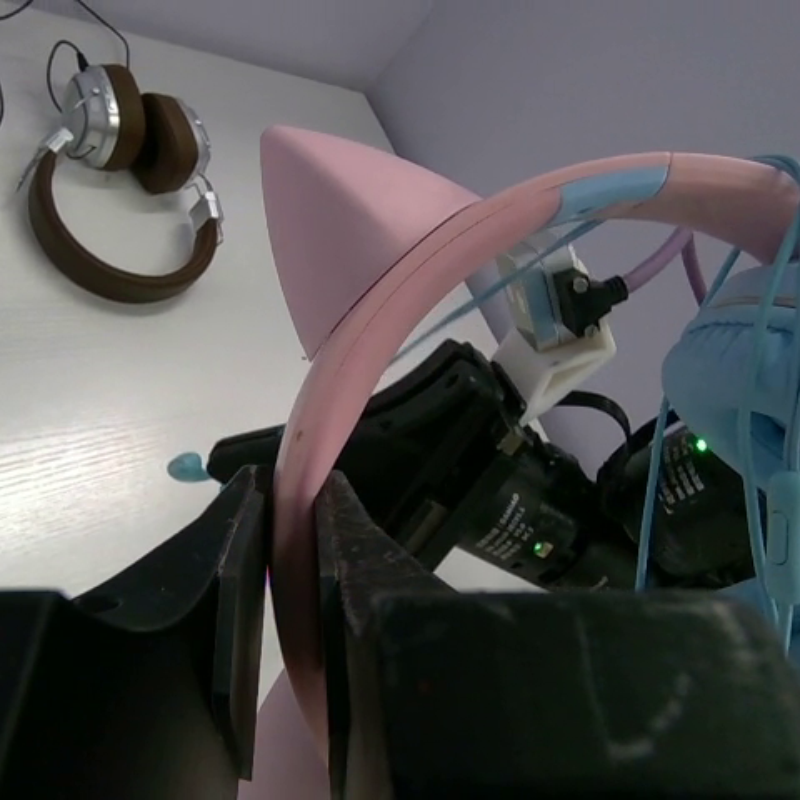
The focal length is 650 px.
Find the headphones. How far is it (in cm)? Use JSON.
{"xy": [119, 129], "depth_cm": 50.8}
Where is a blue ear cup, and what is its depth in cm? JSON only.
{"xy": [704, 370], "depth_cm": 14.4}
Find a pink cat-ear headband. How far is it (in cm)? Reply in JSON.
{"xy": [374, 234], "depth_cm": 13.0}
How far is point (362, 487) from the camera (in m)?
0.283
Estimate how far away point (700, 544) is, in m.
0.246
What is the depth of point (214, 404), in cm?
51.6
